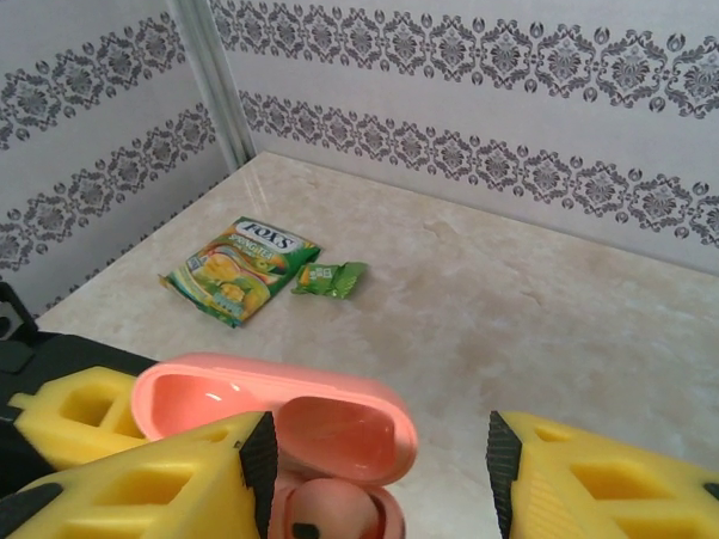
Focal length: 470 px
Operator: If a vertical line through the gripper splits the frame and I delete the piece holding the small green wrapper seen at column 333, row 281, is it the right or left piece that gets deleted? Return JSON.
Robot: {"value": "left"}
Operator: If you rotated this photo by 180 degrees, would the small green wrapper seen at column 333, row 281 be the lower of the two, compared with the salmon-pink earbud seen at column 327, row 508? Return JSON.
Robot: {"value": "yes"}
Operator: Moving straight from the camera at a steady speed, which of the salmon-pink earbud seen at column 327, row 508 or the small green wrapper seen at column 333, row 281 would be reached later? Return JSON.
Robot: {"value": "the small green wrapper"}
